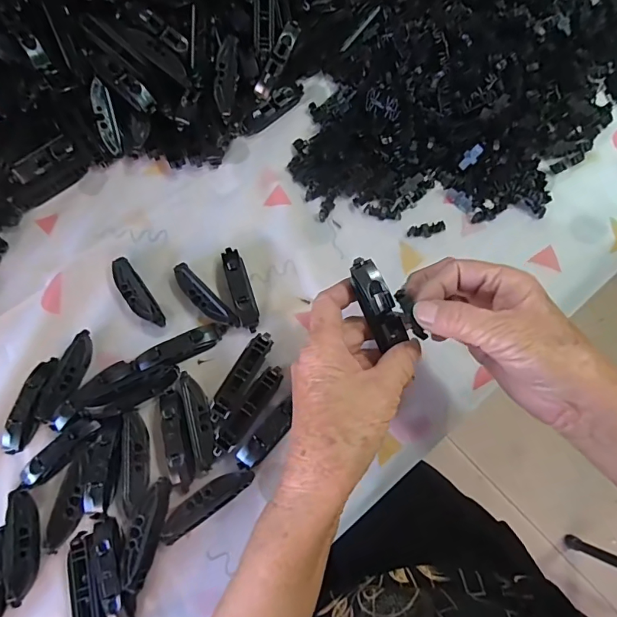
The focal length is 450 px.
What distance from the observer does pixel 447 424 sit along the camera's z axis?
37.2 centimetres

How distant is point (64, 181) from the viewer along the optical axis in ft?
1.503

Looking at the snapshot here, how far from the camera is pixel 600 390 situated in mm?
246

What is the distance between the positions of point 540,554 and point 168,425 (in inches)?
32.85

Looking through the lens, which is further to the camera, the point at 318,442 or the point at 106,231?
the point at 106,231

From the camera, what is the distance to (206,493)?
35.0cm

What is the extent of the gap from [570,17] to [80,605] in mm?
663

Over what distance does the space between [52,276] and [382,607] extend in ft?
1.348

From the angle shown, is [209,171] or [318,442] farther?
[209,171]

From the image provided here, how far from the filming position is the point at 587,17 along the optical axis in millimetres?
438

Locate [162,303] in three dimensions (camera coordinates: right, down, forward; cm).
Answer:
(-13.6, -0.5, 41.9)

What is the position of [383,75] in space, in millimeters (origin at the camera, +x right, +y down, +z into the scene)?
(75, -231, 445)

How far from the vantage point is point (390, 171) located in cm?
43.8

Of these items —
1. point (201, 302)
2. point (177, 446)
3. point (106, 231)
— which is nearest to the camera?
point (177, 446)

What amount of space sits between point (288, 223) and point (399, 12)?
24.6cm

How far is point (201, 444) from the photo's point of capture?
0.362 m

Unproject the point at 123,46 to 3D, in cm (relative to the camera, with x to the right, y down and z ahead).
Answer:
(-17.7, -25.1, 43.0)

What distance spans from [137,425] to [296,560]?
192mm

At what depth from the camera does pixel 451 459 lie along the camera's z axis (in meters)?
0.915

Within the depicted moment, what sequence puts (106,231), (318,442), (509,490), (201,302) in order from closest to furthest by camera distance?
1. (318,442)
2. (201,302)
3. (106,231)
4. (509,490)

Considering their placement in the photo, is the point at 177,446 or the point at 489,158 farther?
the point at 489,158

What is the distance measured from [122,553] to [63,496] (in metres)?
0.065

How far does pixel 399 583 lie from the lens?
0.389 m
